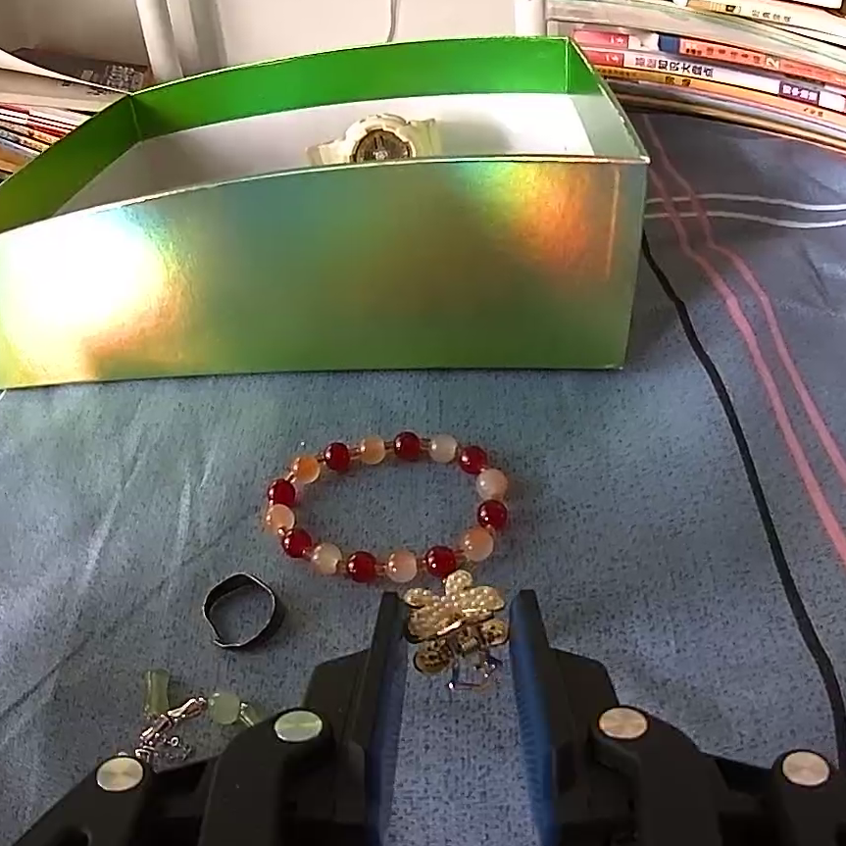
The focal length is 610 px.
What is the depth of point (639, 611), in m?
0.14
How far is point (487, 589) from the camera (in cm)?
13.0
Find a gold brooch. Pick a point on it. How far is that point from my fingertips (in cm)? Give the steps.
Where the fingertips would meet: pixel (467, 623), depth ≈ 12.9 cm
Gold brooch: pixel (458, 626), depth ≈ 12.4 cm
Forward = object depth - fingertip depth = 12.4 - 12.9 = -0.5 cm
Right of the fingertips ≈ -0.2 cm
Down from the fingertips ≈ -0.1 cm
Total distance = sqrt(forward^2 + right^2 + down^2) = sqrt((-0.5)^2 + (-0.2)^2 + (-0.1)^2) = 0.5 cm
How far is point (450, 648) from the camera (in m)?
0.12
